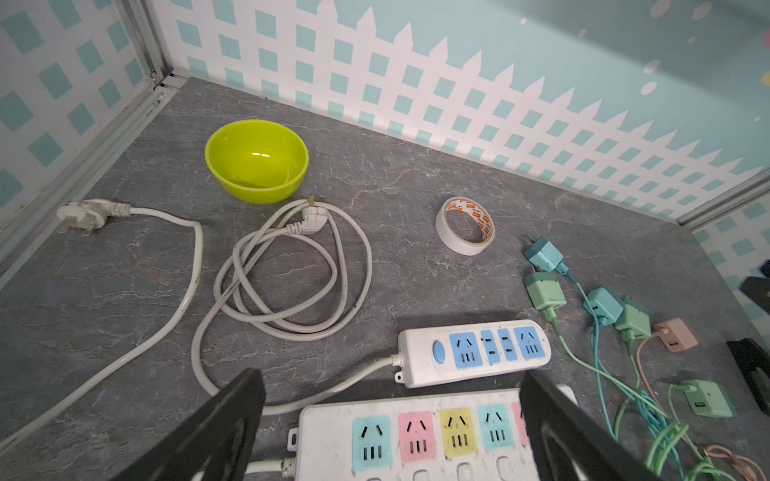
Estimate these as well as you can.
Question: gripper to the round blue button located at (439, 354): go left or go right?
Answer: Relative to the gripper, the round blue button located at (439, 354) is on the right.

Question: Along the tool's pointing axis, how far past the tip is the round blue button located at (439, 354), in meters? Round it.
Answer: Only counting the approach direction, the round blue button located at (439, 354) is forward of the fingertip plane by 0.14 m.

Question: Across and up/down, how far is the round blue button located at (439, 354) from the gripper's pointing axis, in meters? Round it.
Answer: In the gripper frame, pointing the fingers straight at the round blue button located at (439, 354) calls for a shift of 0.05 m to the right and 0.15 m down.

